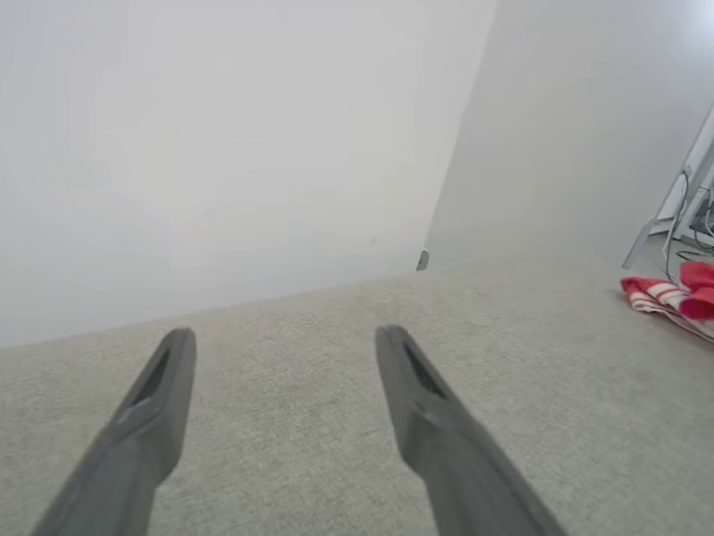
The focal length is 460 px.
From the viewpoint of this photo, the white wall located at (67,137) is 311 millimeters away.
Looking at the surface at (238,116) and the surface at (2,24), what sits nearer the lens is the surface at (2,24).
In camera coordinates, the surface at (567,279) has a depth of 451 millimeters.
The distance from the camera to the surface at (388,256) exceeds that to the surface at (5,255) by 323 millimeters.
